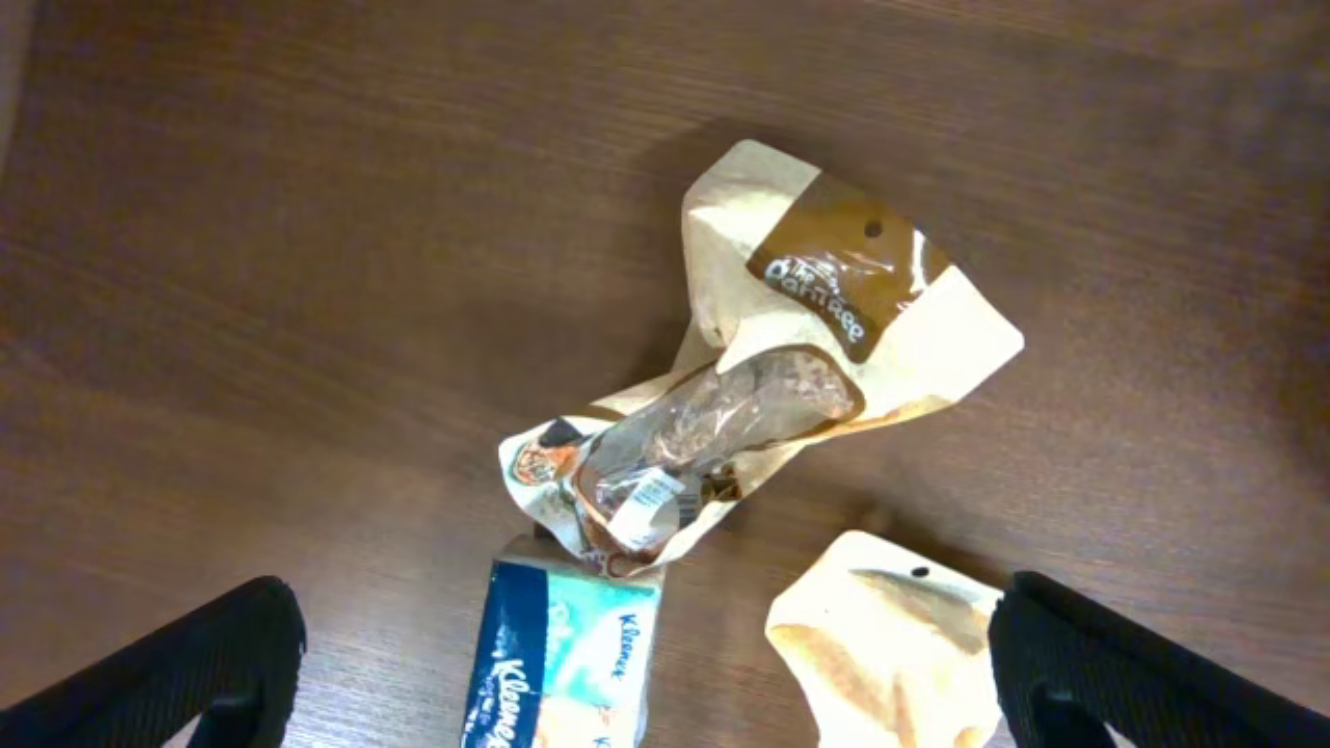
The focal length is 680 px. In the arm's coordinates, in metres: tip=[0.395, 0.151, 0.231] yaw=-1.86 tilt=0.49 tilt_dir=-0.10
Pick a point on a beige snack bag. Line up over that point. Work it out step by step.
Beige snack bag: at (846, 335)
Spot straight below the gripper: (707, 466)
Offset right in the picture ≈ 0.060 m
Offset up in the picture ≈ 0.058 m
Picture right, in the arm's axes = (cos(yaw), sin(yaw)) = (cos(-1.86), sin(-1.86)) = (-0.285, -0.958)
Picture up, in the arm's axes = (-sin(yaw), cos(yaw)) = (0.958, -0.285)
Move = offset right · picture right + offset up · picture up = 0.060 · (-0.285, -0.958) + 0.058 · (0.958, -0.285) = (0.038, -0.074) m
New position = tip + move = (0.395, 0.151) + (0.038, -0.074) = (0.433, 0.077) m
Length of the move = √(0.038² + (-0.074)²) = 0.083 m
Already lined up (within 0.02 m)? 0.083 ≥ 0.02, so no
